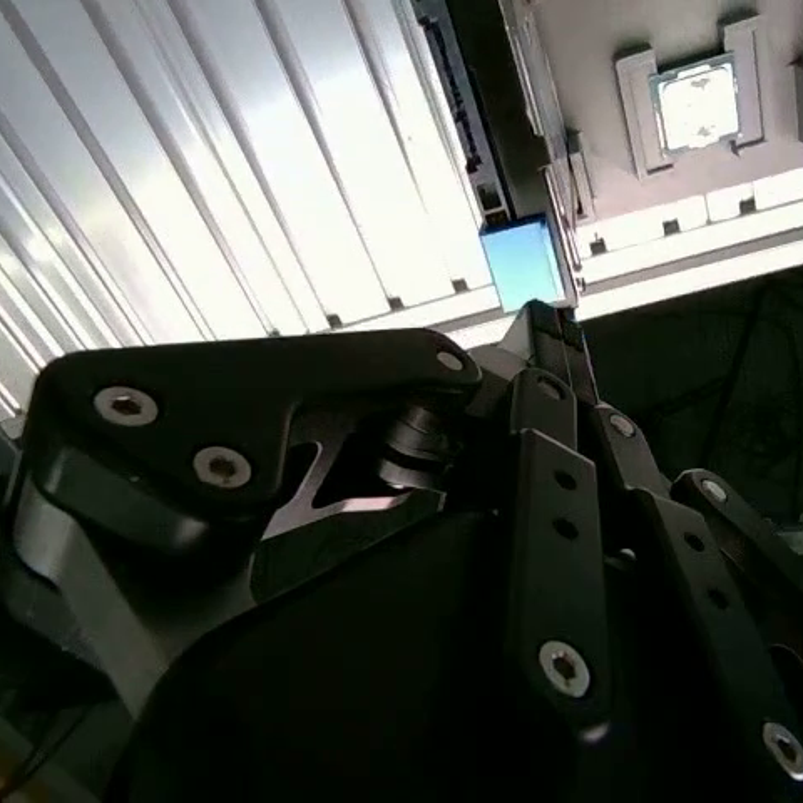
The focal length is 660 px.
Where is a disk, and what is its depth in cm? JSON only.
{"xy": [521, 265], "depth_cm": 20.1}
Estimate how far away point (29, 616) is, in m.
0.08
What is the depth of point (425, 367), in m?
0.11
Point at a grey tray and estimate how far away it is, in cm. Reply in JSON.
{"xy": [638, 188], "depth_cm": 33.4}
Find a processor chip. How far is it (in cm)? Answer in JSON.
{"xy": [696, 104], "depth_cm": 30.0}
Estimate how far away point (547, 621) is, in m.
0.07
